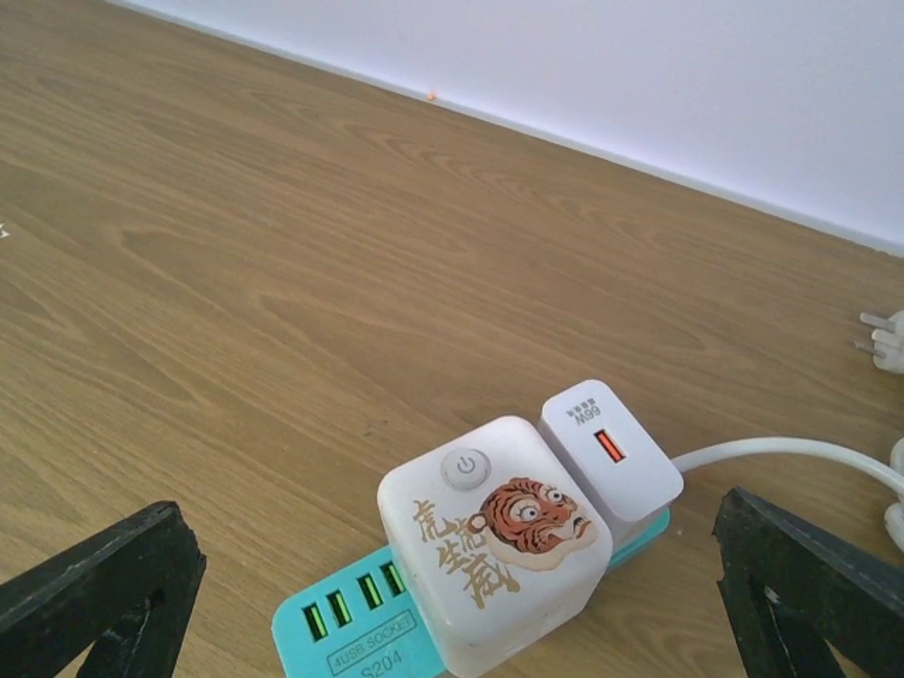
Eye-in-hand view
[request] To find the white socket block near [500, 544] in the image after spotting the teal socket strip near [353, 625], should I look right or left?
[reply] Right.
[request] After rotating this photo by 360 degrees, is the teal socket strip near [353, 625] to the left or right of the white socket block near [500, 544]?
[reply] Left.
